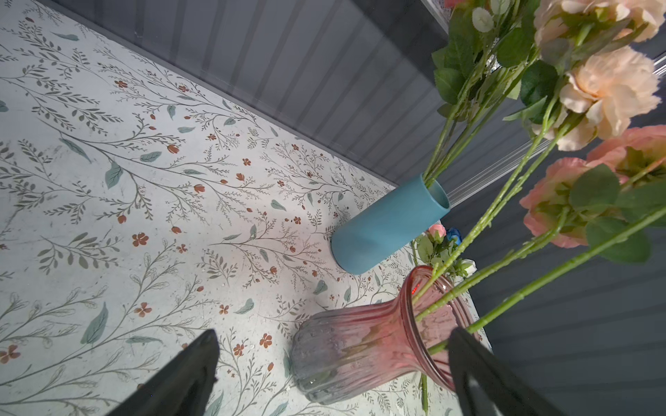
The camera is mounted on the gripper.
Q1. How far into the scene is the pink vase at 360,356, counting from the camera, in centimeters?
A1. 24 cm

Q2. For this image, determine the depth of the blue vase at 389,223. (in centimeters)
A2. 37 cm

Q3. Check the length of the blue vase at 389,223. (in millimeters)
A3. 224 mm

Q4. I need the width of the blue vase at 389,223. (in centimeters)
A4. 8 cm

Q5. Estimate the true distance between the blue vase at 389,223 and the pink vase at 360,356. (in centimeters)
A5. 19 cm

